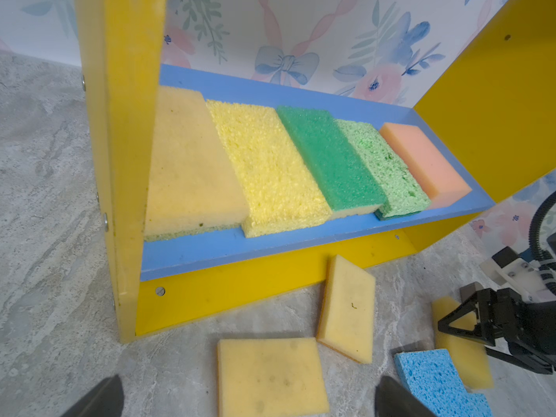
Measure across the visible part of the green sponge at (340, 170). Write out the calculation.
True size ~ 11.6 cm
Edge pixels: (308, 109), (362, 213)
Size in pixels = sqrt((362 - 308)**2 + (213 - 109)**2) = 117 px
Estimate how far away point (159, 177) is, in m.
0.16
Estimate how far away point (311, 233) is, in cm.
21.1
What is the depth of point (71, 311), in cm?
25.0
